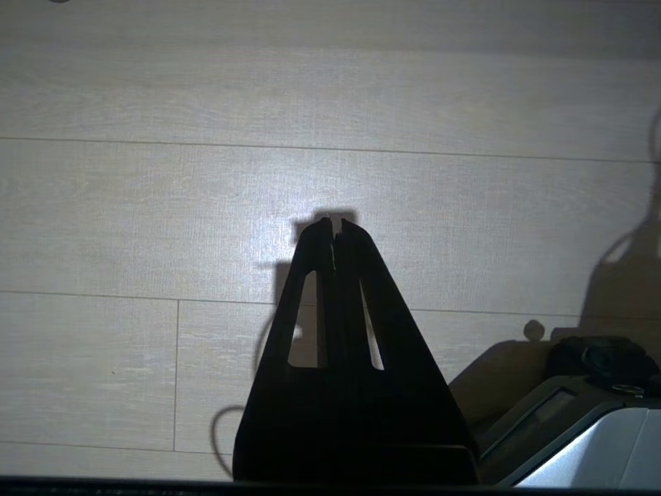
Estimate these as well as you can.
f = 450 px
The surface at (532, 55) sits 22.7 inches from the camera.
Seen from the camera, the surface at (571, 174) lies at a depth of 22.9 inches.
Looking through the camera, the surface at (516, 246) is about 22.8 inches away.
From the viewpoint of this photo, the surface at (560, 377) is 16.0 inches away.
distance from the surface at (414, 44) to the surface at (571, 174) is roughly 10.0 inches
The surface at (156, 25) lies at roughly 21.6 inches from the camera.
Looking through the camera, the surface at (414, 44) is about 22.3 inches away.
